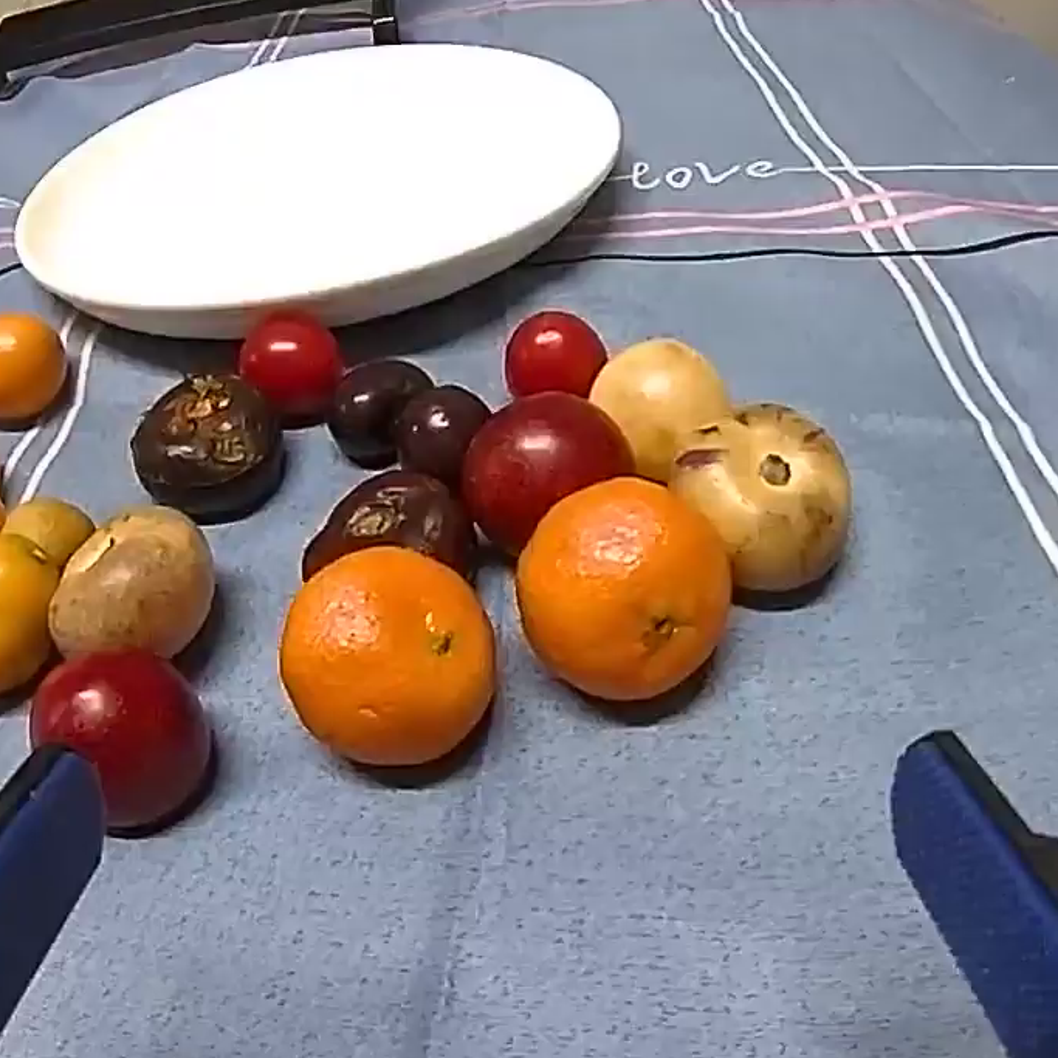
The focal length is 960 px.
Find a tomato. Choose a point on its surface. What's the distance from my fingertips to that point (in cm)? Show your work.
Where the fingertips would meet: pixel (508, 737), depth: about 12.9 cm
Tomato: pixel (552, 353), depth: about 26.6 cm
Forward = object depth - fingertip depth = 26.6 - 12.9 = 13.7 cm
Right of the fingertips: about 1.4 cm
Down from the fingertips: about -7.0 cm
Distance = sqrt(forward^2 + right^2 + down^2) = sqrt(13.7^2 + 1.4^2 + (-7.0)^2) = 15.4 cm
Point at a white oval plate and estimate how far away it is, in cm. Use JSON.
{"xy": [353, 186], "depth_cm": 40.2}
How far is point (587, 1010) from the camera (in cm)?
14.7
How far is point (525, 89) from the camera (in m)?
0.43
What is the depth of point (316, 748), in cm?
20.0
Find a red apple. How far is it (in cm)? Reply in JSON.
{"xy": [121, 710], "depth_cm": 17.4}
